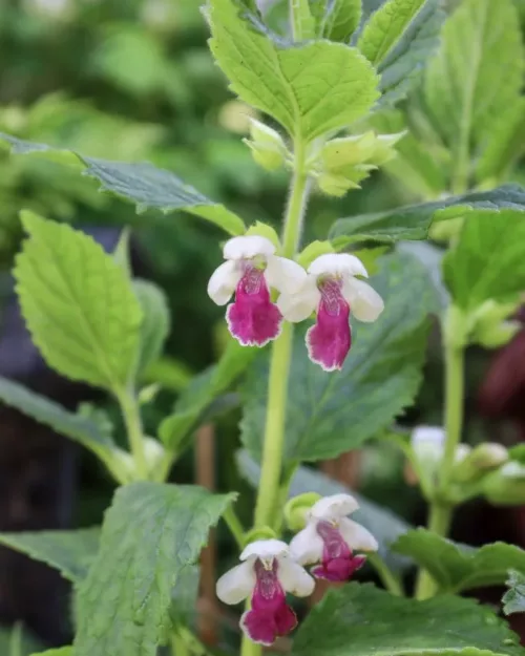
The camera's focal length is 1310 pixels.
### Calculate the distance from the flower petal at (x=338, y=266) to the green stem at (x=449, y=453). (Unit: inches) Leave out the unit.
6

### Say the depth of the flower petal at (x=338, y=266). (Unit: inches) Leave out the unit.
16

### Camera distance of the green leaf at (x=358, y=378) (inches)? Leave out the unit.
19

### Which one is deeper in the image, the green stem at (x=449, y=453) or the flower bud at (x=266, y=146)?
green stem

### I'd like the distance from the camera to the flower at (x=332, y=305). (Unit: inches) Leave out the unit.
16

